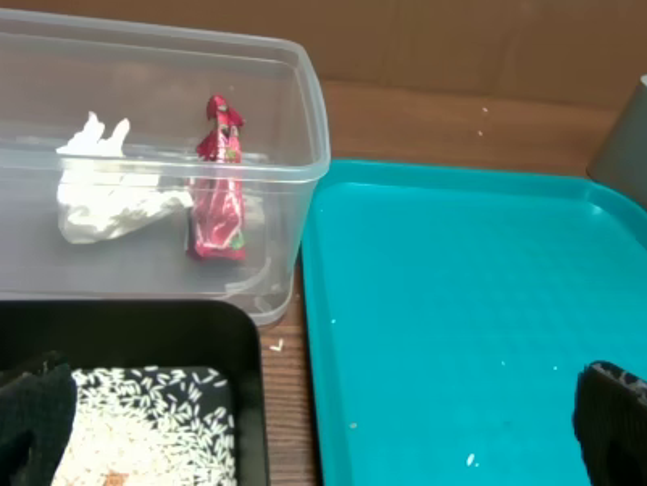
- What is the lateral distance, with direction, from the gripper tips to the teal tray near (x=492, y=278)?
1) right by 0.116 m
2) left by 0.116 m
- 1)
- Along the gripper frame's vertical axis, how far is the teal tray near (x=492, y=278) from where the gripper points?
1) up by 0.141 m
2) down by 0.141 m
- 2)
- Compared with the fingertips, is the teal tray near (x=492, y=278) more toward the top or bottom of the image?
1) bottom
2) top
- 2)
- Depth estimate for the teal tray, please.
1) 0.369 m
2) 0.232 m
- 1)
